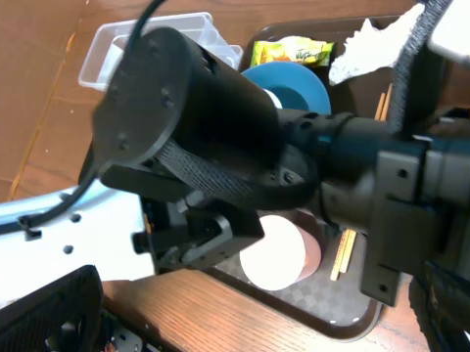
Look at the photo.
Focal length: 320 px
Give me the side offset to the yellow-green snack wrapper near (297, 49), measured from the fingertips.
That's 6.5 centimeters to the right.

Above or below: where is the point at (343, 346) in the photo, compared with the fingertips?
In the photo, the point at (343, 346) is below the fingertips.

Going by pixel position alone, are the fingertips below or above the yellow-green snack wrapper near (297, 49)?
The fingertips appear below the yellow-green snack wrapper near (297, 49) in the shot.

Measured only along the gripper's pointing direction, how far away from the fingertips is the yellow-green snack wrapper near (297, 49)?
43.8 centimeters more.

